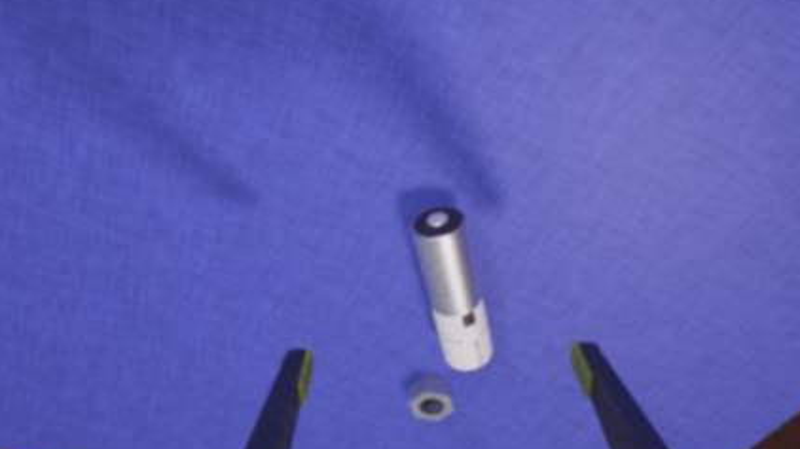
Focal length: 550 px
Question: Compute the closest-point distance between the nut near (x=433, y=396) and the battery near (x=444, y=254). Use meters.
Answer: 0.027 metres

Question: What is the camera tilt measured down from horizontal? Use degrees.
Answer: 56°

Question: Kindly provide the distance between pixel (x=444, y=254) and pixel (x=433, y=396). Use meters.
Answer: 0.092 metres

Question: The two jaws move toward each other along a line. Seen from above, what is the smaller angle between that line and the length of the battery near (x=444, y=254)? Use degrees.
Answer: 78°

